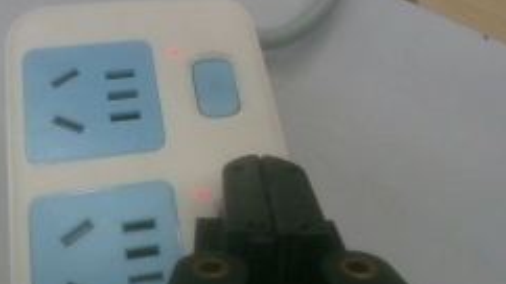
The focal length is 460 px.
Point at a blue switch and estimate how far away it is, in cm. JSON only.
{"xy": [214, 88], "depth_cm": 12.5}
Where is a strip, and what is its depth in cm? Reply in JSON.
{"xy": [90, 30], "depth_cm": 12.7}
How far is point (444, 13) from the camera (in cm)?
21.1
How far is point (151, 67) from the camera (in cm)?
12.5
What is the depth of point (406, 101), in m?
0.166
